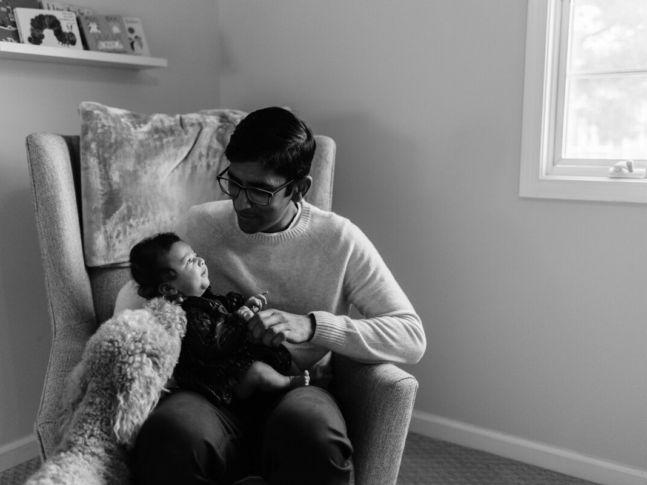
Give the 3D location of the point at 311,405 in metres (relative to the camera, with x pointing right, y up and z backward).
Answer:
(-0.02, -0.32, -1.28)

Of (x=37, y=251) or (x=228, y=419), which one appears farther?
(x=37, y=251)

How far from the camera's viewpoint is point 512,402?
7.00 ft

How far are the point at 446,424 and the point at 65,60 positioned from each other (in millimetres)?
1742

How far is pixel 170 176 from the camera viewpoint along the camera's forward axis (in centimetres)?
187

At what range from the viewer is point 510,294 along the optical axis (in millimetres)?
2078

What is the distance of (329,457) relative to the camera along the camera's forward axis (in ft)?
3.94

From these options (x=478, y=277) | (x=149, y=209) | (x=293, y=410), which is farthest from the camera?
(x=478, y=277)

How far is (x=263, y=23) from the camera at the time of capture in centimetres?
246

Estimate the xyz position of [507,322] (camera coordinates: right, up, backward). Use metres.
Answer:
(0.59, -0.26, -2.10)

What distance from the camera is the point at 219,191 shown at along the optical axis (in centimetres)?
196

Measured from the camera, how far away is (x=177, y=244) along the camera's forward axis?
1.39 m

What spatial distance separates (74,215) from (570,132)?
1462 millimetres

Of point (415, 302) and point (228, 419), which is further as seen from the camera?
point (415, 302)

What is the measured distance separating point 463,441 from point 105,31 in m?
1.82

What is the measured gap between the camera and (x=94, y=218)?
1.70 m

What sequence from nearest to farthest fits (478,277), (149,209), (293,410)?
(293,410) → (149,209) → (478,277)

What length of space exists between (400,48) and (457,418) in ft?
4.17

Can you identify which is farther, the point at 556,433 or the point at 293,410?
the point at 556,433

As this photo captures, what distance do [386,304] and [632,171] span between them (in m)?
0.88

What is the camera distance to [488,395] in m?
2.18

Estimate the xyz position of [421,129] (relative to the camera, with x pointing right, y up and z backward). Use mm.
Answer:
(324, 373, -2154)

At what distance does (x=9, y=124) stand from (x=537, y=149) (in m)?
1.59
